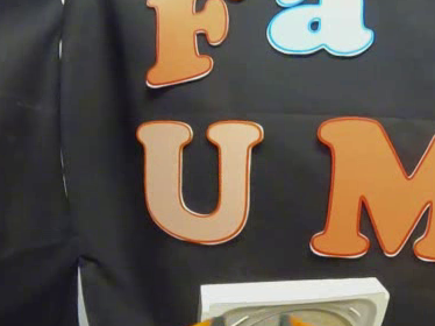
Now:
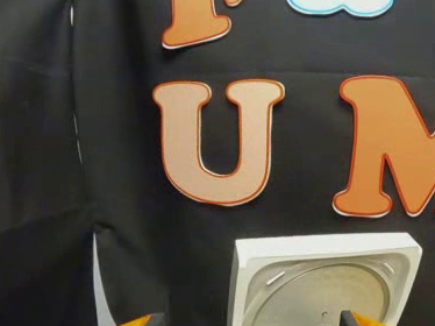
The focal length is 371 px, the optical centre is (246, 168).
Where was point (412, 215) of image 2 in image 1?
[389, 256]
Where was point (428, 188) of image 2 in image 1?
[406, 228]
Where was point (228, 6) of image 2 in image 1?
[210, 45]
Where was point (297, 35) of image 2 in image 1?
[277, 75]
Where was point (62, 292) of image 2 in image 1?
[47, 321]
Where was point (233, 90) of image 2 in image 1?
[213, 131]
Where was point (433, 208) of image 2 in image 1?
[411, 248]
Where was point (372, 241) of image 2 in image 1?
[338, 287]
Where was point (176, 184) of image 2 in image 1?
[158, 222]
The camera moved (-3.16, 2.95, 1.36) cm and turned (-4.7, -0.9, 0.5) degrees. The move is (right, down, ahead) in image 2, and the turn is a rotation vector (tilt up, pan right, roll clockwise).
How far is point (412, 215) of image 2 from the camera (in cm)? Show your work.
Same point in image 1: (389, 256)
Lens distortion: too large to triangulate
Estimated depth ≈ 68.3 cm
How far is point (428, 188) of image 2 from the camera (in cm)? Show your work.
Same point in image 1: (406, 228)
Lens distortion: too large to triangulate
Estimated depth ≈ 66.6 cm
